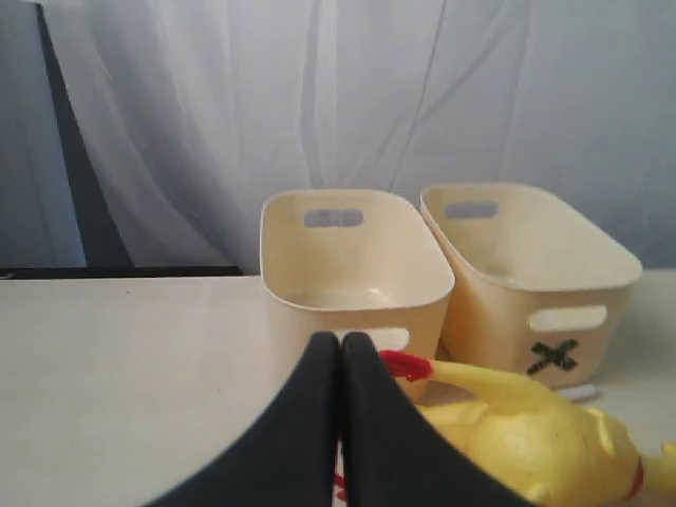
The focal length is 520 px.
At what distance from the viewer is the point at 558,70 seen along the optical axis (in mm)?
756

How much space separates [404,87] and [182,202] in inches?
17.67

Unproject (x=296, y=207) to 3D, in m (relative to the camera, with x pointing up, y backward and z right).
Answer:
(0.027, -0.642, -0.050)

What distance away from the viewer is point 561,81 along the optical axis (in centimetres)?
76.3

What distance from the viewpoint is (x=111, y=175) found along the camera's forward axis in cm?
91.8

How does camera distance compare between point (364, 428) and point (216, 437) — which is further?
point (216, 437)

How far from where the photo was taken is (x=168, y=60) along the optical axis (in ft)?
2.42

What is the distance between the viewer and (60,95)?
837 millimetres

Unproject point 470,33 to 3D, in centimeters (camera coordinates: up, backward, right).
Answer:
(27.3, -72.8, 18.6)

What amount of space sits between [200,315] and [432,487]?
1.999ft

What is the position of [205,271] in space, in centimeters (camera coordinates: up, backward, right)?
(-8.4, -103.3, -26.0)

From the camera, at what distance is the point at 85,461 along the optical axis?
45.7cm

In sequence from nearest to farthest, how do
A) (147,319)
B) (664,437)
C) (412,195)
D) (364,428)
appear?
(364,428) → (664,437) → (147,319) → (412,195)

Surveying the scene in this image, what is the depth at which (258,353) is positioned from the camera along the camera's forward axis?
0.59 metres

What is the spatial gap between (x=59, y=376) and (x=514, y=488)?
1.479ft

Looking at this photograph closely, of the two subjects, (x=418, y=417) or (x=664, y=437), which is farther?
(x=664, y=437)

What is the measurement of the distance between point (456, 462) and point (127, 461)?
0.47 meters

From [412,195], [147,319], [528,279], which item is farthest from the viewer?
[412,195]

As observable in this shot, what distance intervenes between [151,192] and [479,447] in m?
0.76

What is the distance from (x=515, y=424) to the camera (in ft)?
1.11

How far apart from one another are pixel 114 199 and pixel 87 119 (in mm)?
156

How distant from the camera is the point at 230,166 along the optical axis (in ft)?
2.68

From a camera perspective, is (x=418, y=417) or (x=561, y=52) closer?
(x=418, y=417)
